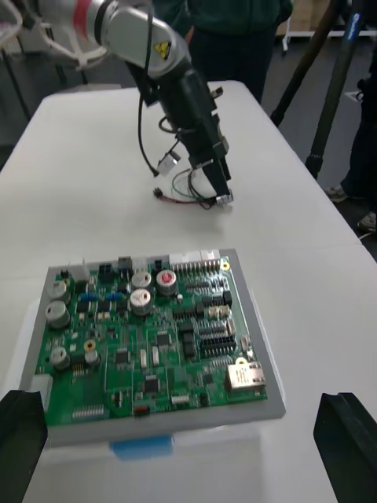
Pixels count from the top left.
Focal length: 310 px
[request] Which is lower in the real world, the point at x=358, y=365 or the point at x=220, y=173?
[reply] point at x=358, y=365
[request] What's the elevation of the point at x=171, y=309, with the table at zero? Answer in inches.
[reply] 5.7
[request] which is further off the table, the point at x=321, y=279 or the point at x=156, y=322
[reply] point at x=156, y=322
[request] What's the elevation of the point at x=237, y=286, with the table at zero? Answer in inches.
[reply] 5.7
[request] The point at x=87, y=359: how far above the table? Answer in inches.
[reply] 5.9
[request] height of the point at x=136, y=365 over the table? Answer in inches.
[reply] 5.7
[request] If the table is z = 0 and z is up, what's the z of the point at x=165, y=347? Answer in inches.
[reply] 5.7
